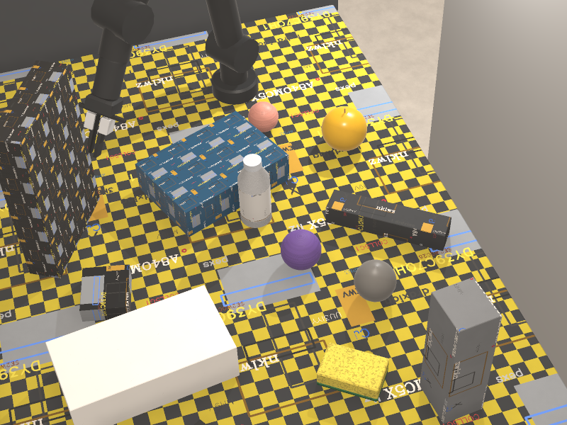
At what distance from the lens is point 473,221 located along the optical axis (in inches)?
94.49

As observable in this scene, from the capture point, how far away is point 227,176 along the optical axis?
1690mm

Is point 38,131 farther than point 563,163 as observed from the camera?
No

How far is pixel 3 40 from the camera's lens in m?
1.953

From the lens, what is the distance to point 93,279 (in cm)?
158.1

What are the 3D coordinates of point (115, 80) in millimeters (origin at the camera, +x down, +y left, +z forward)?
(-218, 276, 1630)

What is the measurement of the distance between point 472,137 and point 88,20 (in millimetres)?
904

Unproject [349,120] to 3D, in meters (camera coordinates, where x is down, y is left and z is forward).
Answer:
(-0.165, -0.118, 1.763)

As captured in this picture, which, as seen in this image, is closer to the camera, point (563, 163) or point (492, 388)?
point (492, 388)

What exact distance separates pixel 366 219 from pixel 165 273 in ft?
1.132

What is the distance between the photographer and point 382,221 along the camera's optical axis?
1.641 meters

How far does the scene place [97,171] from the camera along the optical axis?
1797 mm

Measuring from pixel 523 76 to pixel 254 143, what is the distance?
1.925ft

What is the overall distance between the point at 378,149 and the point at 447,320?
59.4 centimetres

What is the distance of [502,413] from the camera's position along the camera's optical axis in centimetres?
142.4

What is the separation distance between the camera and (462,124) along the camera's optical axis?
2320 millimetres

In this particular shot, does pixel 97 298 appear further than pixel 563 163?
No

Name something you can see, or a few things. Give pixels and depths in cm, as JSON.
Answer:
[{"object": "bottle", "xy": [254, 193], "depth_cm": 162.7}]
